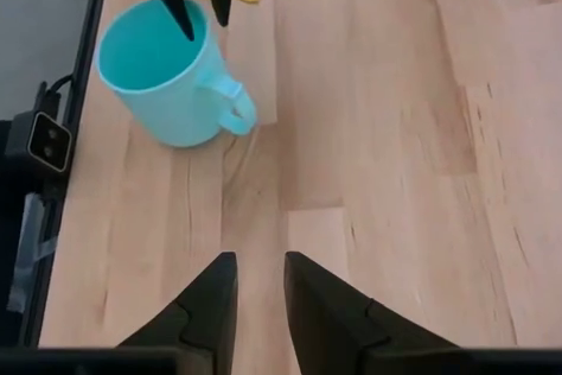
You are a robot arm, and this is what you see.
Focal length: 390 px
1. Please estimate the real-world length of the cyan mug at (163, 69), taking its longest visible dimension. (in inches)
approx. 4.4 inches
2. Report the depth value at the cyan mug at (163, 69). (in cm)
approx. 31.2 centimeters
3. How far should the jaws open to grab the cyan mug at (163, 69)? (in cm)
approx. 7.2 centimeters
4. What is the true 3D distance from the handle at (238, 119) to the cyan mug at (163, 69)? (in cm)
approx. 7.8 centimeters
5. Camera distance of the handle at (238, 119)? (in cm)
approx. 29.4 centimeters
